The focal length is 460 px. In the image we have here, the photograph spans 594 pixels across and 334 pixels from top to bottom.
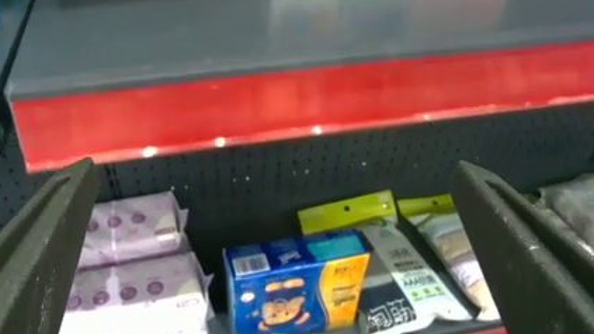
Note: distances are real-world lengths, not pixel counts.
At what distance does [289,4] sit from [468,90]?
0.471 feet

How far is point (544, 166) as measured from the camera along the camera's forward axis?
89.0cm

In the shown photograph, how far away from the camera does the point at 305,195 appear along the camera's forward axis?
76.8 cm

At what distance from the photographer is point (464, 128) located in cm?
77.6

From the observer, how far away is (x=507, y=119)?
0.79m

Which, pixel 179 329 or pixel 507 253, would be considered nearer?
pixel 507 253

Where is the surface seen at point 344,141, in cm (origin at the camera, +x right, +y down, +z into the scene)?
(7.0, -3.8, 72.4)

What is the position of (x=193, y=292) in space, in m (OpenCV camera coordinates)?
(-0.123, 0.149, 0.517)

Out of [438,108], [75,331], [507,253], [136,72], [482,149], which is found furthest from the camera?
[482,149]

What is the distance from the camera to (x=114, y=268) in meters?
0.54

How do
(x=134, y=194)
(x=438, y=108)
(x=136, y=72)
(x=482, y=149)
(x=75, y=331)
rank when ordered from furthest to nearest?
(x=482, y=149)
(x=134, y=194)
(x=75, y=331)
(x=438, y=108)
(x=136, y=72)

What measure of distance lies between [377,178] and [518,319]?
0.69 metres

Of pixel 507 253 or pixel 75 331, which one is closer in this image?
pixel 507 253

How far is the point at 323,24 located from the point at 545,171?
2.351ft

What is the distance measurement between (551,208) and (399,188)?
241 millimetres

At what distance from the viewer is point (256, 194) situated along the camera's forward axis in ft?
2.42

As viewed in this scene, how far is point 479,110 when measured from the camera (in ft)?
1.07

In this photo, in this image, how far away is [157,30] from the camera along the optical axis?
31.2cm

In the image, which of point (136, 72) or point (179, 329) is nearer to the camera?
point (136, 72)

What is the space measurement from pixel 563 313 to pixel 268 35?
0.26 meters

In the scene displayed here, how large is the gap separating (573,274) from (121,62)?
0.832 feet

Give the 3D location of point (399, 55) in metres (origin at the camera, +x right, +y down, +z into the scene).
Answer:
(0.062, -0.068, 0.298)

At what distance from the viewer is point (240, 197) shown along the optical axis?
73.3 cm
